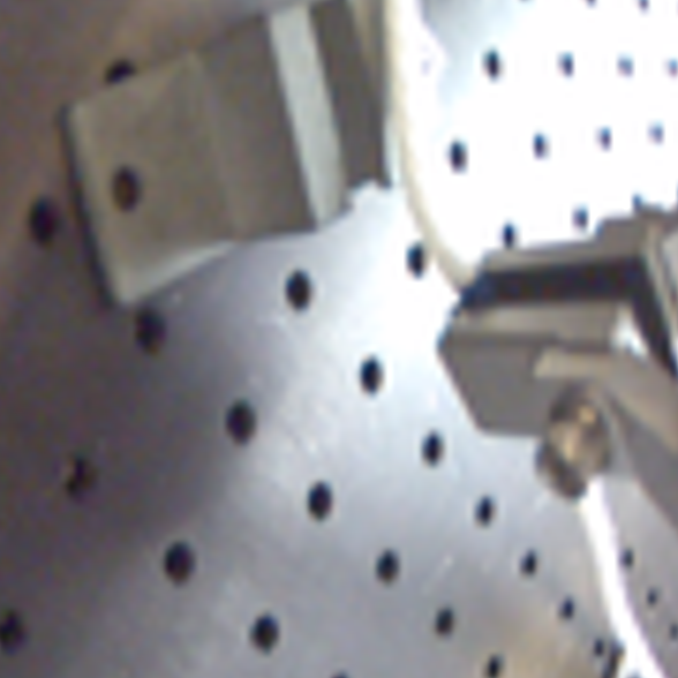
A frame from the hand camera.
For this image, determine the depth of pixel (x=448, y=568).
Estimated at 7.7 in.
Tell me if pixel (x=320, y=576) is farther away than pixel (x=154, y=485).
Yes.
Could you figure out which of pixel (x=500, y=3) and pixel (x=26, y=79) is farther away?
My answer is pixel (x=500, y=3).
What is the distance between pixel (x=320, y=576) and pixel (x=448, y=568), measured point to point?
Around 1.6 in.
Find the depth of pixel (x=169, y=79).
It's roughly 5.6 in from the lens.
